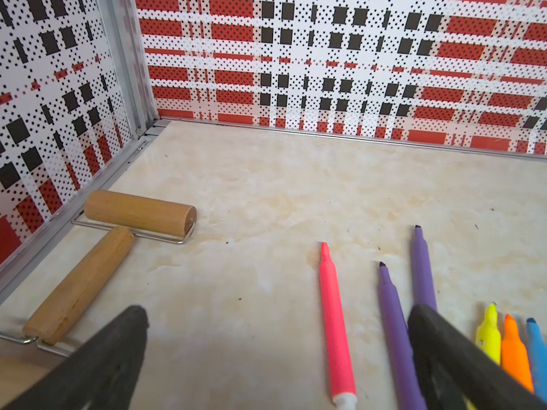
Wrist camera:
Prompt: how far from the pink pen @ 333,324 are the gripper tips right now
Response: Looks like 0.134 m.

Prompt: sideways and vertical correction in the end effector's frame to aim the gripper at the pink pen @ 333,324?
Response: Move the gripper 0.044 m to the right and 0.105 m down.

